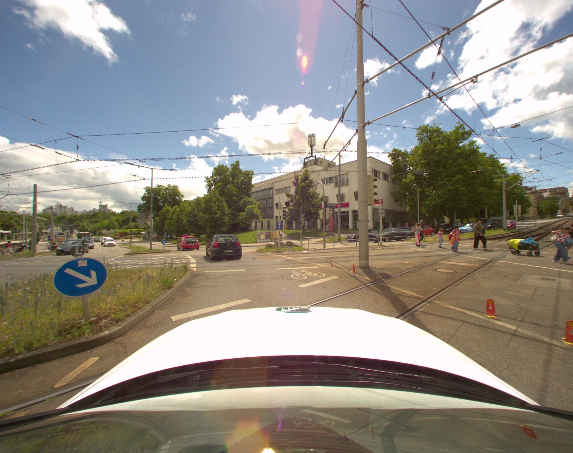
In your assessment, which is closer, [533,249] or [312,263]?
[312,263]

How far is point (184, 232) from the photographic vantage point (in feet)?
160

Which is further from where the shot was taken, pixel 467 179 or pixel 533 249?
pixel 467 179

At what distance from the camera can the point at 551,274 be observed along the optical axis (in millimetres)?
6178

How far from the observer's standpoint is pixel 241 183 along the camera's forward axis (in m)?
55.0

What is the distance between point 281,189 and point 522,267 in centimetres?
4868

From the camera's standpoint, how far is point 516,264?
25.2 feet

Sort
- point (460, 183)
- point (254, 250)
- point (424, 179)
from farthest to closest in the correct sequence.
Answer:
point (424, 179), point (460, 183), point (254, 250)

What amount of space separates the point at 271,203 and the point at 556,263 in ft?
209

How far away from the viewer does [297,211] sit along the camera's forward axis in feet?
109

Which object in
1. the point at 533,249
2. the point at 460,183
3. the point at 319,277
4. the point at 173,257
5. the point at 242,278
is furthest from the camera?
the point at 460,183

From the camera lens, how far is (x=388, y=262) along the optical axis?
29.8 feet

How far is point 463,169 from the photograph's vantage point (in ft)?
107

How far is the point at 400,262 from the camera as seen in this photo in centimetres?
893

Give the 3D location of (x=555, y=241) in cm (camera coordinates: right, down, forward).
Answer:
(957, 57, 776)

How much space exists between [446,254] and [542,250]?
15.9 ft

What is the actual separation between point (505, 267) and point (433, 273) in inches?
111

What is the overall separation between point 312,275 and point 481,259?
7.39m

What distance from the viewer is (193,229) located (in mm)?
41521

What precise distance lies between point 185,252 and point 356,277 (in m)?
19.0

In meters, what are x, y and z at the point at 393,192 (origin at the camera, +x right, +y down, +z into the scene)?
(17.83, -5.51, 37.04)

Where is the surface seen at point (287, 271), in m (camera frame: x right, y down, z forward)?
(-0.13, 1.70, 8.06)

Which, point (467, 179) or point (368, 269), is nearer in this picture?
point (368, 269)
